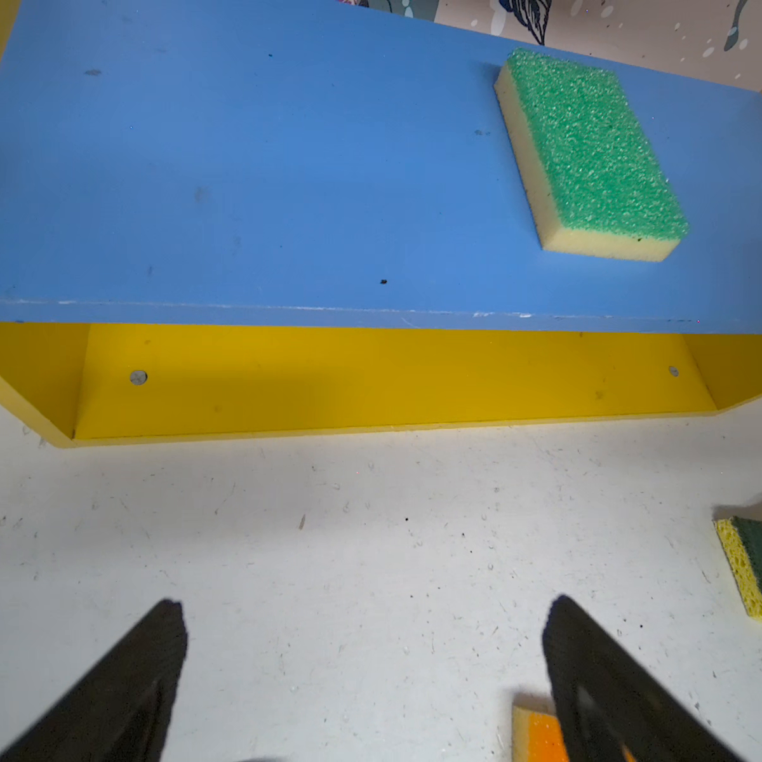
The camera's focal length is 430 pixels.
Input: Scanning this image right to left, as in Arabic, would you reach the blue board at <247, 162> before or after the centre?
Output: after
Input: If a hook dragged the green-topped sponge at <603, 204> horizontally until it lined up with the picture's centre, would it move right or left?
Output: left
Input: If I widen the canvas only on the side opposite where the green-topped sponge at <603, 204> lies relative to the gripper, do I extend the right or left edge?
Output: left
